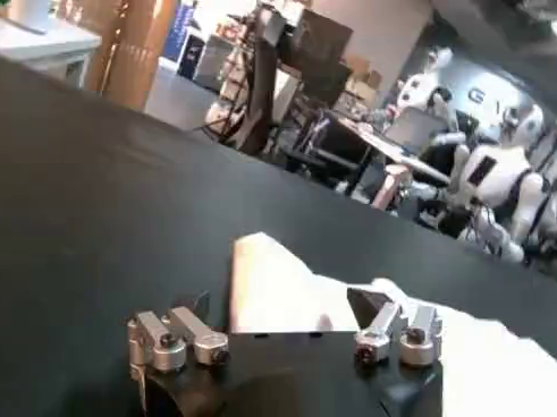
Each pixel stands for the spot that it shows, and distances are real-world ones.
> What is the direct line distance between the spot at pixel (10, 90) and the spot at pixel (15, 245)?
approx 283 mm
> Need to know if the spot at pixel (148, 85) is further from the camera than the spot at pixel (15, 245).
yes
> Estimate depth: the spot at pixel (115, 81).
2207 mm or so.
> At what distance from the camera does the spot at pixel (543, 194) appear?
That's 1779 mm.
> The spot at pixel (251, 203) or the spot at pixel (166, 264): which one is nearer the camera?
The spot at pixel (166, 264), it seems.
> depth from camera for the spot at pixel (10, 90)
The spot at pixel (10, 90) sits about 405 mm away.
